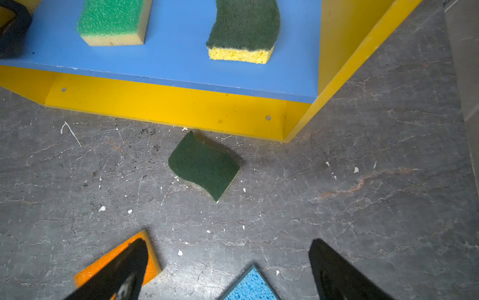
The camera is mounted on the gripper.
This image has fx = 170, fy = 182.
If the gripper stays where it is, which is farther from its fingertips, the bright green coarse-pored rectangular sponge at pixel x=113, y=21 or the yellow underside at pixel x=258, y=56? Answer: The bright green coarse-pored rectangular sponge.
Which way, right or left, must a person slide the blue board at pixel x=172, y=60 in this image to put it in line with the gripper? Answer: Right.
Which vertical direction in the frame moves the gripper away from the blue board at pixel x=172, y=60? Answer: Down.
